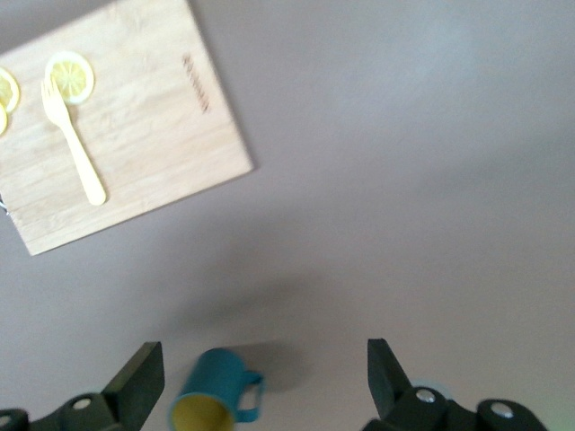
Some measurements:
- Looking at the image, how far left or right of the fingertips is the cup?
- Left 3.8 in.
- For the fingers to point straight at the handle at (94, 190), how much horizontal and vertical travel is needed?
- Left 9.1 in, up 2.4 in.
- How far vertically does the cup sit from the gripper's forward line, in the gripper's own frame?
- Down 8.9 in.
